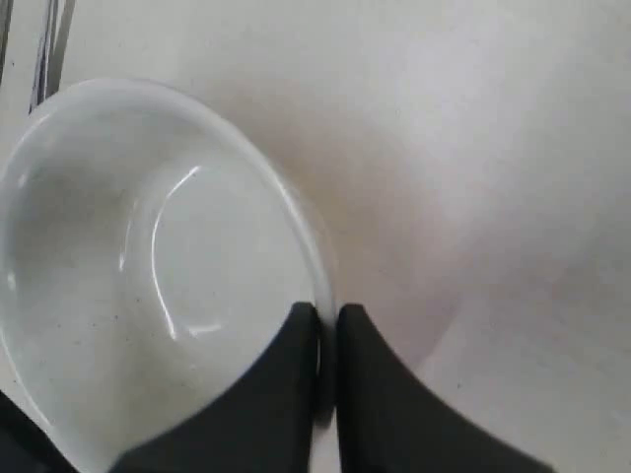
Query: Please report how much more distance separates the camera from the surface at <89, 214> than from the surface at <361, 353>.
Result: ~8.2 cm
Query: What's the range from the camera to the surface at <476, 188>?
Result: ~14.4 cm
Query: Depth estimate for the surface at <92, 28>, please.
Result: ~19.5 cm
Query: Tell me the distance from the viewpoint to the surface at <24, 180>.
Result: ~15.4 cm
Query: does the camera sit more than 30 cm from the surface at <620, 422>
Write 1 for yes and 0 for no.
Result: 0
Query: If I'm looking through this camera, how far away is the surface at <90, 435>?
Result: ~15.9 cm
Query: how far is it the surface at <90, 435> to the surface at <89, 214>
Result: ~7.3 cm
